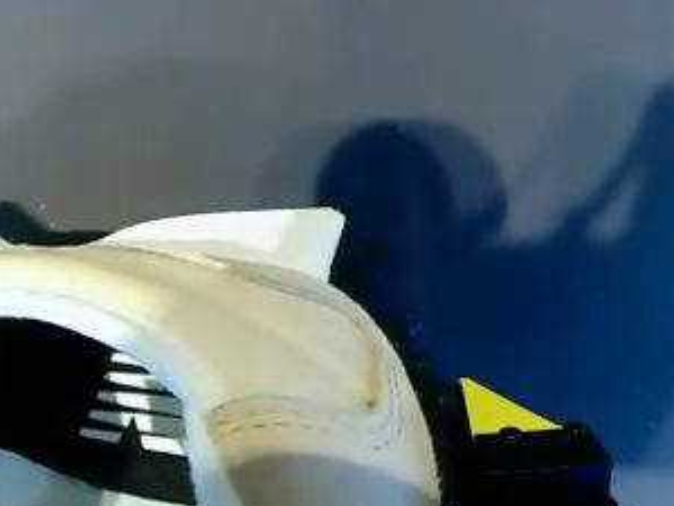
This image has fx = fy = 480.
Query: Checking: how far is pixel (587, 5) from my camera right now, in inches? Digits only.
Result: 6.2
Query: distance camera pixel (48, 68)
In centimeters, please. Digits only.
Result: 16.9
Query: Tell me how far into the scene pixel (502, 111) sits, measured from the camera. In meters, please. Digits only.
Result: 0.163
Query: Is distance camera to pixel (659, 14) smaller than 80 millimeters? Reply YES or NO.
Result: NO.
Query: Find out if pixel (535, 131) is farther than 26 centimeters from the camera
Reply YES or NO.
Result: NO.
